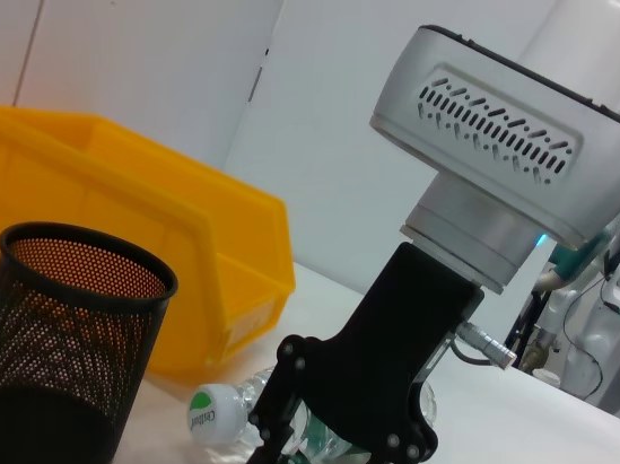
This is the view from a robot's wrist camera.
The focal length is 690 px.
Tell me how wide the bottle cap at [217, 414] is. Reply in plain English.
It's about 1.3 inches across.
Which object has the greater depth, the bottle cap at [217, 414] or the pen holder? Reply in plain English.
The bottle cap, I'd say.
